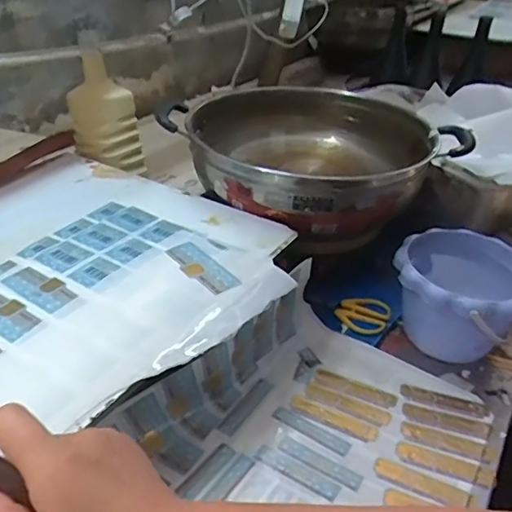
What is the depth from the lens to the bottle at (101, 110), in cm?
75.9
